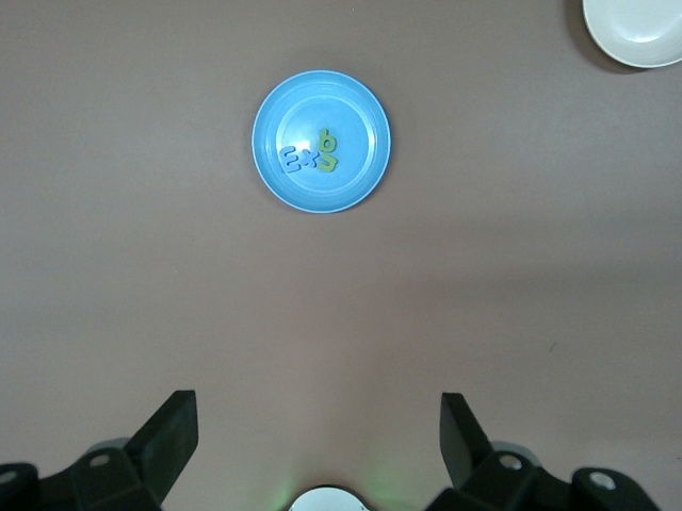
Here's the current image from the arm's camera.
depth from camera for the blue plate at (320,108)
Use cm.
59.9 centimeters.
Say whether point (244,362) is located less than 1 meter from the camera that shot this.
Yes.
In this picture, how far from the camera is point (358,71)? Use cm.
59.6 centimeters.
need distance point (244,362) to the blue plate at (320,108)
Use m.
0.422 meters.
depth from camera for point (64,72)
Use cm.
60.5 centimeters.
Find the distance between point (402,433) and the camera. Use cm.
70.6 centimeters.
